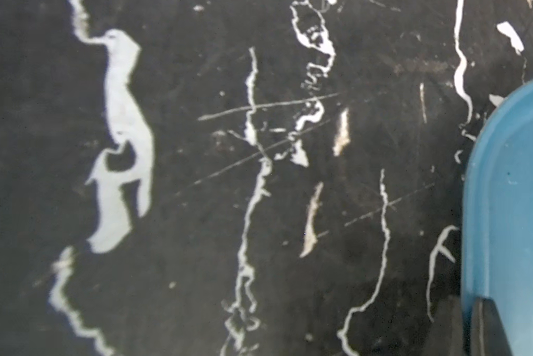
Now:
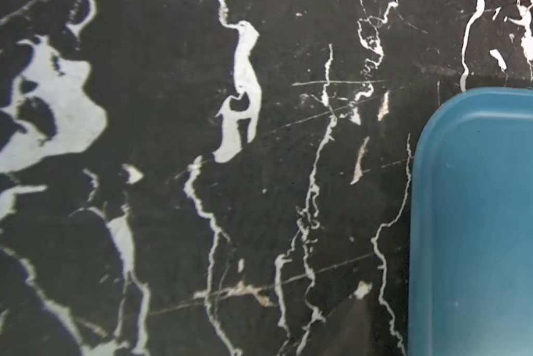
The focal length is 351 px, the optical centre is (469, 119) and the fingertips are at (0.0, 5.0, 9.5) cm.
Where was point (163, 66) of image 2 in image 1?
out of view
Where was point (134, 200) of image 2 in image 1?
out of view
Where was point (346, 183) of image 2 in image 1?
[293, 257]
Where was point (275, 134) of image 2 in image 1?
[181, 199]
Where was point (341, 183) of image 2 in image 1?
[286, 257]
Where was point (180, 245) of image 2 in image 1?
out of view
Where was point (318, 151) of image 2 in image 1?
[248, 215]
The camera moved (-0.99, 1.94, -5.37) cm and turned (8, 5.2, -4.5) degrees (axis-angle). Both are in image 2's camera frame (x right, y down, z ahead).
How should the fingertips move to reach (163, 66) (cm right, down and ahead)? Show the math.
In image 1: out of view, so can't triangulate
Estimated depth: about 12.7 cm
Right of the camera = (x - centre x) * depth / focal length = (163 - 469) * 12.7 / 351 = -11.1 cm
Down from the camera = (y - centre y) * depth / focal length = (66 - 119) * 12.7 / 351 = -1.9 cm
From the fingertips = (right, down, depth) - fingertips = (-11.1, -1.9, 12.7) - (0.0, 5.0, 9.5) = (-11.1, -6.9, 3.2) cm
If I closed now, would that point be between the fingertips? no
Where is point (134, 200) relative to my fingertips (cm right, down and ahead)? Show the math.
In image 1: out of view, so can't triangulate
Estimated depth: about 11.6 cm
Right of the camera: about -11.1 cm
Down from the camera: about 2.5 cm
From the fingertips = (right, down, depth) - fingertips = (-11.1, 2.5, 11.6) - (0.0, 5.0, 9.5) = (-11.1, -2.5, 2.1) cm
If I closed now, would that point be between the fingertips? no
